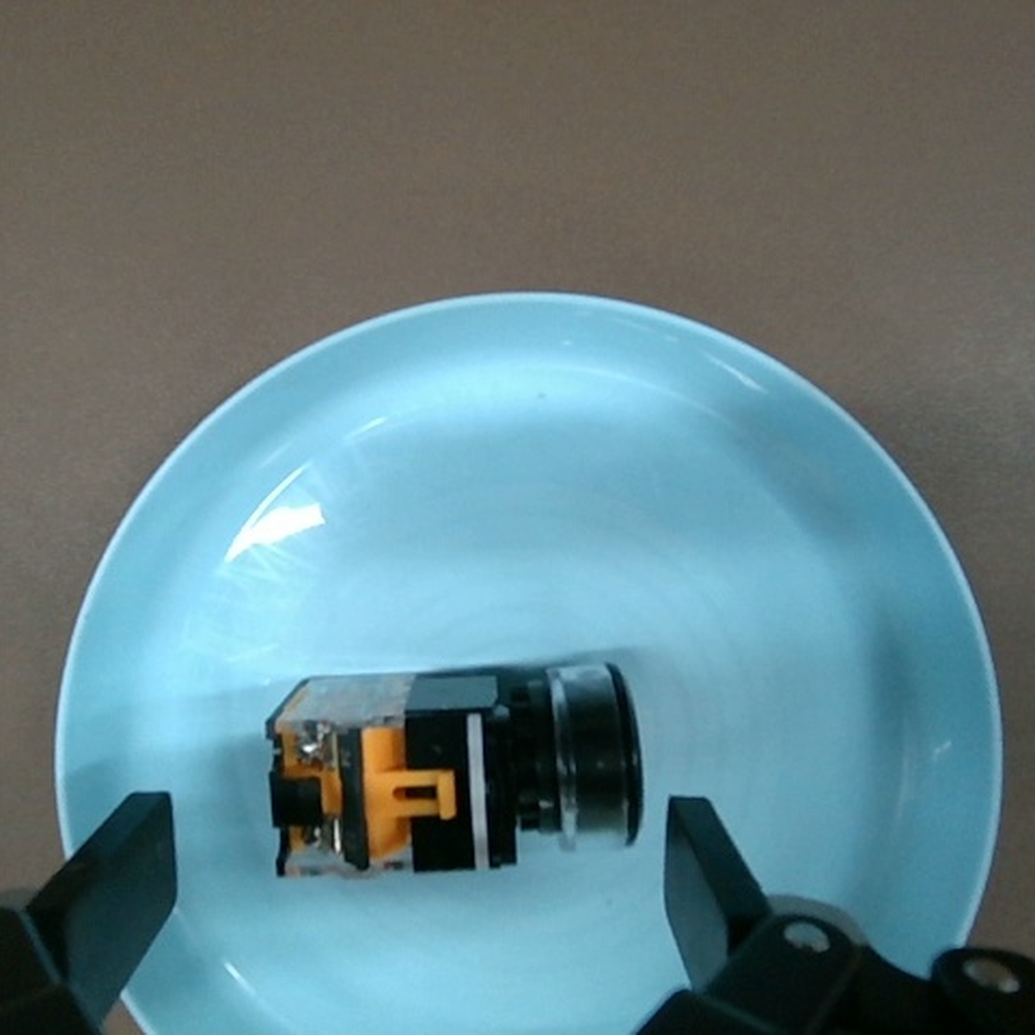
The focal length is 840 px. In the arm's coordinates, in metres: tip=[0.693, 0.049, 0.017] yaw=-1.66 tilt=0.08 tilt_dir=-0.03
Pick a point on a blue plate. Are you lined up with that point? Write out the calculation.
Blue plate: pixel (811, 518)
Spot straight below the gripper: (420, 842)
Offset right in the image ≈ 0.081 m
Offset up in the image ≈ 0.063 m
Image right, in the arm's axes = (cos(yaw), sin(yaw)) = (cos(-1.66), sin(-1.66)) = (-0.089, -0.996)
Image up, in the arm's axes = (-sin(yaw), cos(yaw)) = (0.996, -0.089)
Move = offset right × image right + offset up × image up = 0.081 × (-0.089, -0.996) + 0.063 × (0.996, -0.089) = (0.056, -0.086) m
Target = tip + move = (0.693, 0.049) + (0.056, -0.086) = (0.749, -0.037) m
Length of the move = √(0.056² + (-0.086)²) = 0.103 m
Lined up (within 0.02 m)? 0.103 ≥ 0.02, so no
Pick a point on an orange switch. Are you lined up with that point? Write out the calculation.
Orange switch: pixel (440, 781)
Spot straight below the gripper: (420, 842)
Offset right in the image ≈ 0.005 m
Offset up in the image ≈ 0.018 m
Image right, in the arm's axes = (cos(yaw), sin(yaw)) = (cos(-1.66), sin(-1.66)) = (-0.089, -0.996)
Image up, in the arm's axes = (-sin(yaw), cos(yaw)) = (0.996, -0.089)
Move = offset right × image right + offset up × image up = 0.005 × (-0.089, -0.996) + 0.018 × (0.996, -0.089) = (0.017, -0.007) m
Target = tip + move = (0.693, 0.049) + (0.017, -0.007) = (0.710, 0.042) m
Length of the move = √(0.017² + (-0.007)²) = 0.018 m
Lined up (within 0.02 m)? 0.018 < 0.02, so yes
